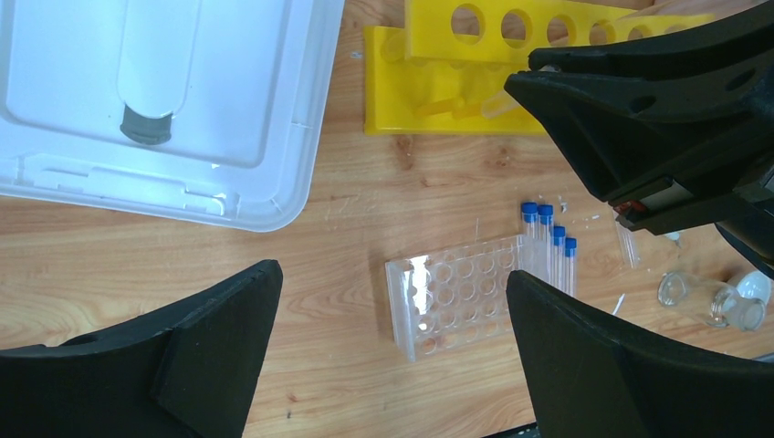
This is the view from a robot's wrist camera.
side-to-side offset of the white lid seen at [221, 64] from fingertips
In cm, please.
11.9 cm to the left
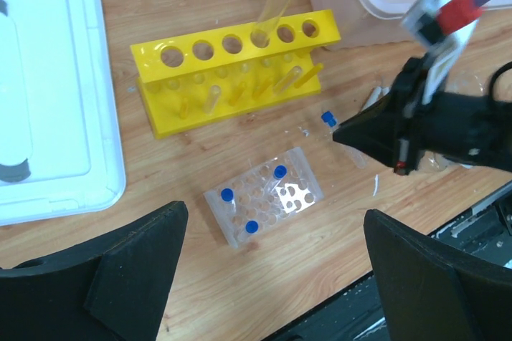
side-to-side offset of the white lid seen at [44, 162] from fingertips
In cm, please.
25.5 cm to the left
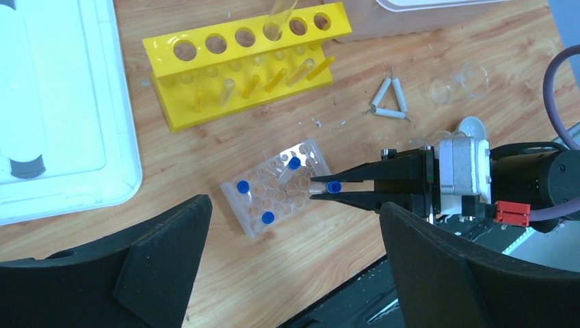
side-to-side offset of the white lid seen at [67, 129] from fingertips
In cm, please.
25.7 cm to the left
